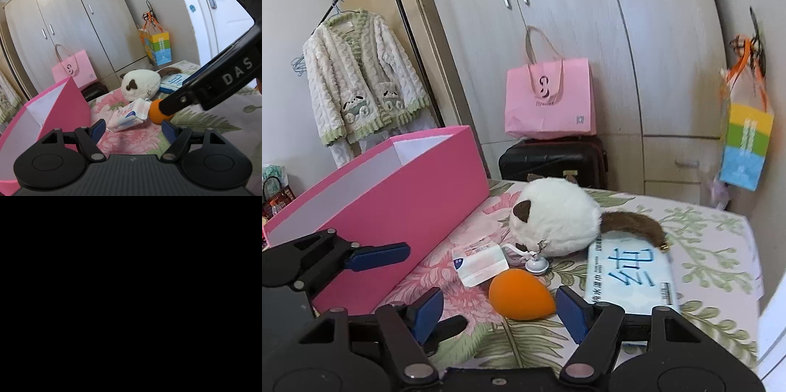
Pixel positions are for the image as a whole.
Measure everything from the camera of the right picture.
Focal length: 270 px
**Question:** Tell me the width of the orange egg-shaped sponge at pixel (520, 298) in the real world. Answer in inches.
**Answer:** Probably around 1.7 in.

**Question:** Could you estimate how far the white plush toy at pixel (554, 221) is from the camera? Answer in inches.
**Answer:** It's roughly 9.0 in from the lens.

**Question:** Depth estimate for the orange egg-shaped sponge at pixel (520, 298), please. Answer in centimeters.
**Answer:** 20.4 cm or so.

